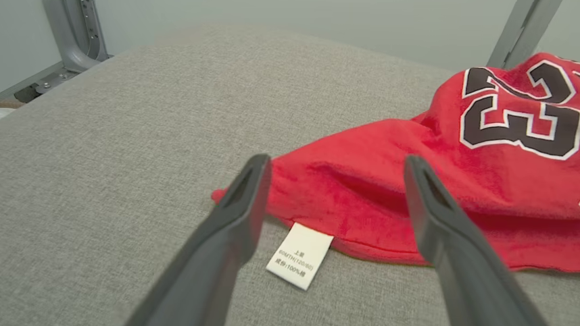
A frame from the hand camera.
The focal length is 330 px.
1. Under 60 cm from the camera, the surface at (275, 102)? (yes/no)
Yes.
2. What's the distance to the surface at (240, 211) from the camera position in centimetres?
8.3 cm.
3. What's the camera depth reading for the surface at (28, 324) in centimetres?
16.8 cm.
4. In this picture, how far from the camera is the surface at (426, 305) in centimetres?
17.7 cm.
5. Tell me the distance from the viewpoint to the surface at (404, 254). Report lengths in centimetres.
19.1 cm.
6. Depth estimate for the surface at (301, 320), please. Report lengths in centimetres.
17.3 cm.
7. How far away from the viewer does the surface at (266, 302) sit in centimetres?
17.9 cm.
